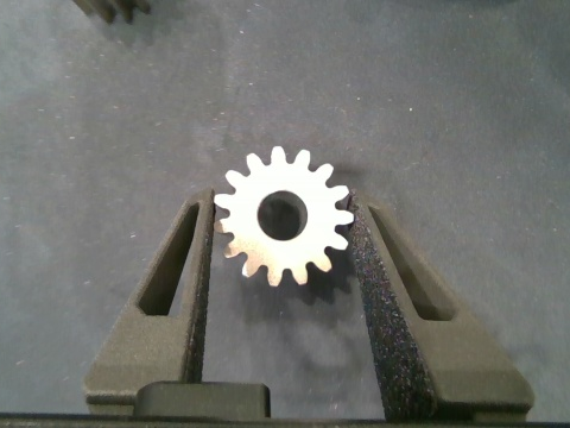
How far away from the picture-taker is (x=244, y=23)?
15.2 cm

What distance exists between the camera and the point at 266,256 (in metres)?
0.113

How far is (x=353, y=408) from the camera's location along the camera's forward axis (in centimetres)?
16.3

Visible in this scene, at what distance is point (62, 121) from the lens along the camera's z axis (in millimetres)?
148

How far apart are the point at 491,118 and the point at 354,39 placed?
6.3cm

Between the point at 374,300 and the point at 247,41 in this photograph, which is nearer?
the point at 374,300

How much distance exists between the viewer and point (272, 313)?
0.159 meters

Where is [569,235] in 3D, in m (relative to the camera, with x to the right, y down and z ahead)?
(0.114, 0.009, 0.166)

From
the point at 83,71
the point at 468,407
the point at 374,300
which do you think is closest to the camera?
the point at 468,407

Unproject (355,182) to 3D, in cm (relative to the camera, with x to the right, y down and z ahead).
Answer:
(2.8, -1.3, 15.8)

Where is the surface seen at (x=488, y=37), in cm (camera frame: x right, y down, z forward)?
(8.0, -7.0, 16.0)

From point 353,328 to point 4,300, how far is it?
0.146 meters

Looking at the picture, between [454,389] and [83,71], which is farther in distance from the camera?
[83,71]

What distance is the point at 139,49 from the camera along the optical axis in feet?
0.489

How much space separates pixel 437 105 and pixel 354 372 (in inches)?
4.47

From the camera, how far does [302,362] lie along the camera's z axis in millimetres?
160

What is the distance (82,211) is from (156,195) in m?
0.031

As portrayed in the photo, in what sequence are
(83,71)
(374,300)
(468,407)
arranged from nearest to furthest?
(468,407), (374,300), (83,71)

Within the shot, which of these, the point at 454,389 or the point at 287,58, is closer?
the point at 454,389

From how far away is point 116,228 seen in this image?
0.498 feet

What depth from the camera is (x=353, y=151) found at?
158mm

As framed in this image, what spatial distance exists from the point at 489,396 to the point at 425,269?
0.101 ft

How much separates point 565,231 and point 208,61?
0.159 meters
